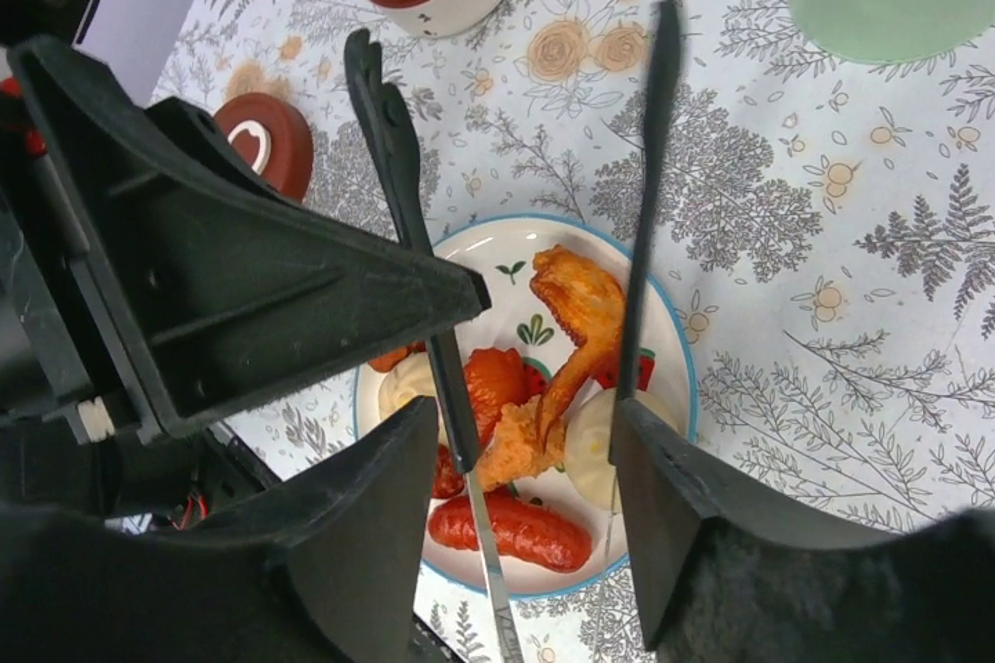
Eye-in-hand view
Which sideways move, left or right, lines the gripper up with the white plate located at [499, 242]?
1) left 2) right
1
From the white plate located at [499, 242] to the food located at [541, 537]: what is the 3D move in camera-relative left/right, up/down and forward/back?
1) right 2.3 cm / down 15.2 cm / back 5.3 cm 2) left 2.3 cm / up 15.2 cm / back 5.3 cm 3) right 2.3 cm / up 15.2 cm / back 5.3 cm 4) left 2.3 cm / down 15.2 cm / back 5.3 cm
1
